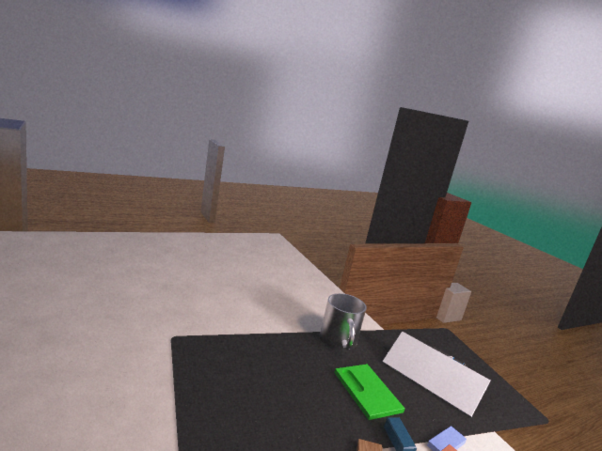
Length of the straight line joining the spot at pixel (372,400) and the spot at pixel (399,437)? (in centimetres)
9
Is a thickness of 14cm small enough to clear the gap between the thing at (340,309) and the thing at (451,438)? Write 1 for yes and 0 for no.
1
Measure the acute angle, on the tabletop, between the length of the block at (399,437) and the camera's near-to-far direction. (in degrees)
17
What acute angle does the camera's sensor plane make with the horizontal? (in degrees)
72
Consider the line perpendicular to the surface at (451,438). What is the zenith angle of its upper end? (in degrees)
0
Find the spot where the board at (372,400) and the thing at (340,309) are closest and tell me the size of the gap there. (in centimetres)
3
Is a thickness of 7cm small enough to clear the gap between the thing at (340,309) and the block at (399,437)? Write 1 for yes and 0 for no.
1
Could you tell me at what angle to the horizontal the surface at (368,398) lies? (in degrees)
0
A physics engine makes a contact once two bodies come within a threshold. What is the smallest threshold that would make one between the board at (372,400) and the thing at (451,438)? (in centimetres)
6
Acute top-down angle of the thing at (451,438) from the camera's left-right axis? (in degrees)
38
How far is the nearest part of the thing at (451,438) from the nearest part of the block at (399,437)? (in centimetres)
3
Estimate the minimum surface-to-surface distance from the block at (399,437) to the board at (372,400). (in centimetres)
2
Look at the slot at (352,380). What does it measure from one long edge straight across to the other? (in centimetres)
2
